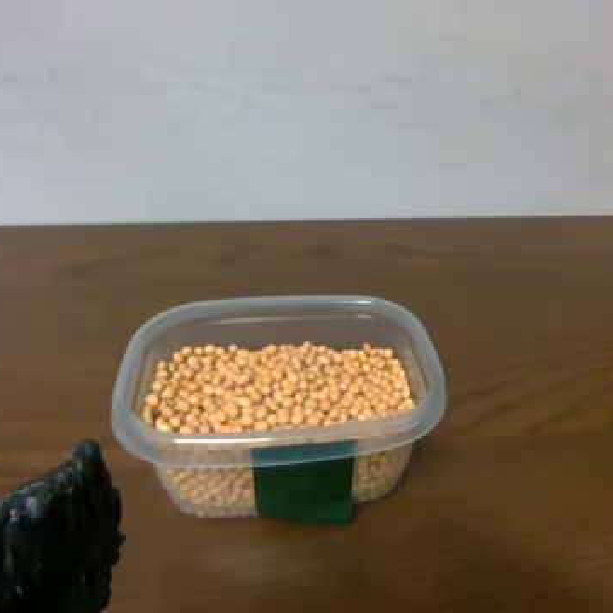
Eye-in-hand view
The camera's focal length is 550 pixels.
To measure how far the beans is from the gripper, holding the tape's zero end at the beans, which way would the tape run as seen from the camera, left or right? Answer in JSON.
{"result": "right"}
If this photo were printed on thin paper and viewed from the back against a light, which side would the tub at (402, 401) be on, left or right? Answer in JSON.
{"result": "left"}
